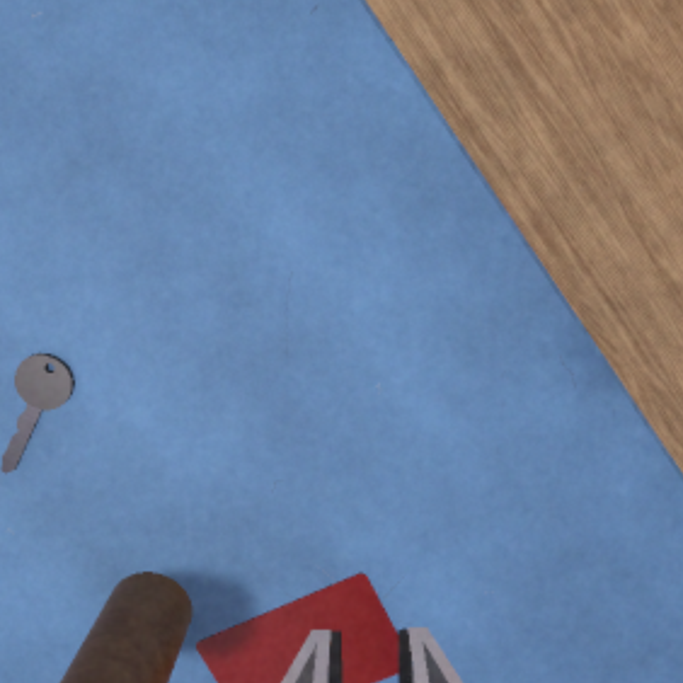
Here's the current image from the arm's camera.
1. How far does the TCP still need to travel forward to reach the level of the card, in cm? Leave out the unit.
17.3
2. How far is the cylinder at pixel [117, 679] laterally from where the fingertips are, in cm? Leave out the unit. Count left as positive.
+8.8
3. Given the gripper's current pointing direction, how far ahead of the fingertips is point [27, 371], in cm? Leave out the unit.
16.6
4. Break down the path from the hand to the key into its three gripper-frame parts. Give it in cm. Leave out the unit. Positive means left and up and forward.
+13.3, +1.3, +16.7
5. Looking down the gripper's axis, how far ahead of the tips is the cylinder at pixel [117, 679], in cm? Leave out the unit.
10.0
